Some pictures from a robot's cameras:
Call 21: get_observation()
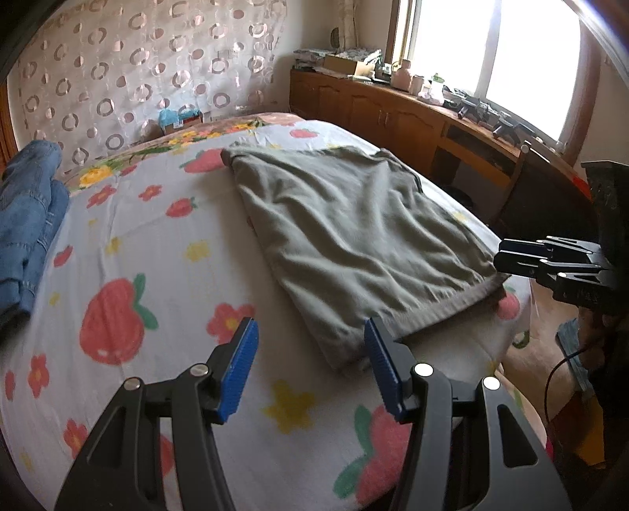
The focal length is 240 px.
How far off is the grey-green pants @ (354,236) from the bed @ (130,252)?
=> 20.8 centimetres
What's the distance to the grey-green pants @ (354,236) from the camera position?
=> 19.8 centimetres
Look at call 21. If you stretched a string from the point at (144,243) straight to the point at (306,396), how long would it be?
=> 19.3 centimetres
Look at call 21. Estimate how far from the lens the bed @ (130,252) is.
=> 18.0 centimetres
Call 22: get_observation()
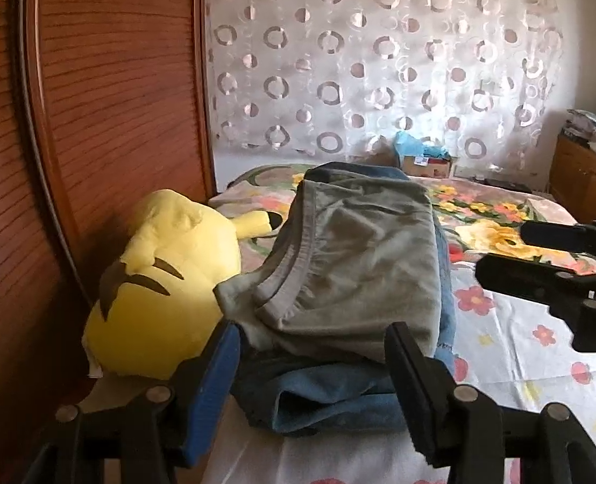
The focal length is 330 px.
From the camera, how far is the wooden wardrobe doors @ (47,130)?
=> 43.6 centimetres
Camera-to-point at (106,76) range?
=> 56.8 centimetres
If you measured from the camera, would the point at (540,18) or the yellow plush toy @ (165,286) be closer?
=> the yellow plush toy @ (165,286)
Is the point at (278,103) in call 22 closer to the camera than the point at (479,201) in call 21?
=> nope
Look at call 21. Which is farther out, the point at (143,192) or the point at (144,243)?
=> the point at (143,192)
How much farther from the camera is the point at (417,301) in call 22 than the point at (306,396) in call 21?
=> 8.8 centimetres
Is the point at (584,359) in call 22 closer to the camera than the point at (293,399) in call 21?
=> nope
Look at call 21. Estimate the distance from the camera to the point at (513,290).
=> 18.6 centimetres
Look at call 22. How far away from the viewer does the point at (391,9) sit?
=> 149.1 centimetres
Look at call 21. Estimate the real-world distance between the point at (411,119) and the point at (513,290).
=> 126.2 centimetres
